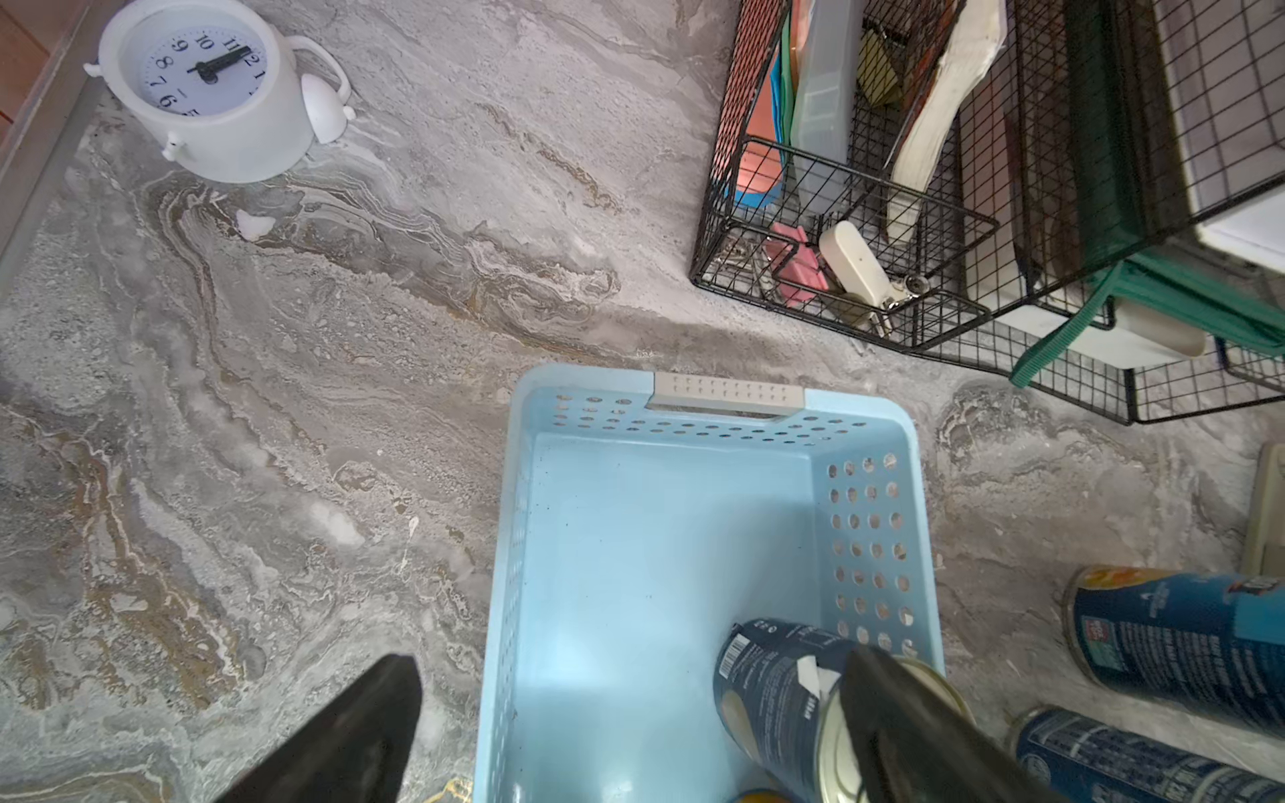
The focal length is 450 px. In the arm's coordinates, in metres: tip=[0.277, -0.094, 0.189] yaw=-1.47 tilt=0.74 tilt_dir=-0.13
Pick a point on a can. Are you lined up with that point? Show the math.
Can: at (1095, 762)
Where the gripper would land if lowered straight down: (569, 582)
Offset right in the image ≈ 0.300 m
Offset up in the image ≈ -0.096 m
Image right, in the arm's axes = (cos(yaw), sin(yaw)) = (cos(-1.47), sin(-1.47)) = (0.101, -0.995)
Image up, in the arm's axes = (-sin(yaw), cos(yaw)) = (0.995, 0.101)
Move = offset right × image right + offset up × image up = 0.300 × (0.101, -0.995) + (-0.096) × (0.995, 0.101) = (-0.065, -0.308) m
New position = tip + move = (0.277, -0.094) + (-0.065, -0.308) = (0.212, -0.402) m
Distance to move = √((-0.065)² + (-0.308)²) = 0.315 m
Lined up (within 0.02 m)? 0.315 ≥ 0.02, so no
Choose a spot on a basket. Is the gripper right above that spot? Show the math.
Basket: at (703, 503)
Where the gripper would land if lowered straight down: (569, 582)
Offset right in the image ≈ 0.084 m
Offset up in the image ≈ 0.042 m
Image right, in the arm's axes = (cos(yaw), sin(yaw)) = (cos(-1.47), sin(-1.47)) = (0.101, -0.995)
Image up, in the arm's axes = (-sin(yaw), cos(yaw)) = (0.995, 0.101)
Move = offset right × image right + offset up × image up = 0.084 × (0.101, -0.995) + 0.042 × (0.995, 0.101) = (0.050, -0.079) m
New position = tip + move = (0.277, -0.094) + (0.050, -0.079) = (0.327, -0.173) m
Distance to move = √(0.050² + (-0.079)²) = 0.093 m
Lined up (within 0.02 m)? 0.093 ≥ 0.02, so no
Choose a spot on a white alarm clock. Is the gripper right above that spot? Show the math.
White alarm clock: at (194, 65)
Where the gripper would land if lowered straight down: (569, 582)
Offset right in the image ≈ -0.218 m
Offset up in the image ≈ 0.264 m
Image right, in the arm's axes = (cos(yaw), sin(yaw)) = (cos(-1.47), sin(-1.47)) = (0.101, -0.995)
Image up, in the arm's axes = (-sin(yaw), cos(yaw)) = (0.995, 0.101)
Move = offset right × image right + offset up × image up = -0.218 × (0.101, -0.995) + 0.264 × (0.995, 0.101) = (0.241, 0.244) m
New position = tip + move = (0.277, -0.094) + (0.241, 0.244) = (0.518, 0.150) m
Distance to move = √(0.241² + 0.244²) = 0.343 m
Lined up (within 0.02 m)? 0.343 ≥ 0.02, so no
